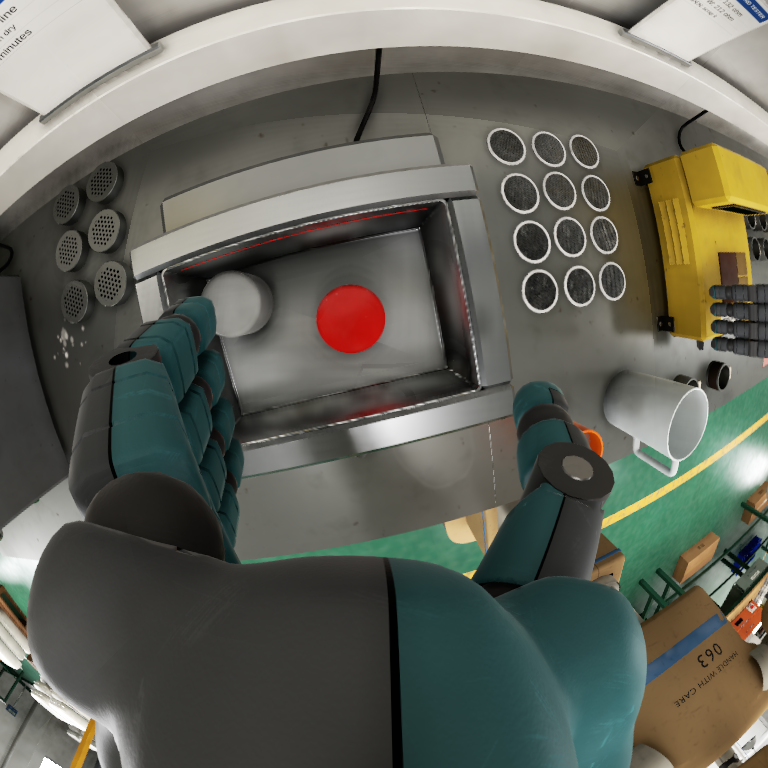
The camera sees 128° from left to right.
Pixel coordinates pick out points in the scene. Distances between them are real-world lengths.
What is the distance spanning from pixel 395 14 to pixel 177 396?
416mm

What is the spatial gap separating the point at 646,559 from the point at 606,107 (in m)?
2.79

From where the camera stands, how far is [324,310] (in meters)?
0.30

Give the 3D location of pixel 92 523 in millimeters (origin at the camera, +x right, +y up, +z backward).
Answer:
(-42, -20, -34)

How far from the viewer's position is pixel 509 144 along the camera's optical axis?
426mm

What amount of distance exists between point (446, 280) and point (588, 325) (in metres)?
0.35

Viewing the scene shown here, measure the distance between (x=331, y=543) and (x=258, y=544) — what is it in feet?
0.43

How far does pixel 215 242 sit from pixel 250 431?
17.2 centimetres

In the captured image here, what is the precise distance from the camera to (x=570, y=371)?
52.2 centimetres

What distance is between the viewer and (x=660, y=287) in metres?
0.51

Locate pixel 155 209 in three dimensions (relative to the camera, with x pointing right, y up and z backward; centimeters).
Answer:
(-34.9, 26.6, -39.8)

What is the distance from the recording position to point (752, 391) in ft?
5.38

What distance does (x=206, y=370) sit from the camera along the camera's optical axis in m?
0.14

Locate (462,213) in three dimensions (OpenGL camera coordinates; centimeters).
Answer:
(6.4, 13.9, -25.3)

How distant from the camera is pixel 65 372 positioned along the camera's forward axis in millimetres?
431

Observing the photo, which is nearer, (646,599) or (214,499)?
(214,499)

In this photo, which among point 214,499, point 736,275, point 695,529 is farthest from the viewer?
point 695,529

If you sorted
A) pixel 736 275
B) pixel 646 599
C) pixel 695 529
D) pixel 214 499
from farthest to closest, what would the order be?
pixel 646 599, pixel 695 529, pixel 736 275, pixel 214 499

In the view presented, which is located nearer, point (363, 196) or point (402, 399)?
point (363, 196)

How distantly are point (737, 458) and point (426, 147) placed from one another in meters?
3.41

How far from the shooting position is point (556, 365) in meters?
0.52

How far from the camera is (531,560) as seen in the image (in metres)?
0.08

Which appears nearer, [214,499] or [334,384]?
[214,499]
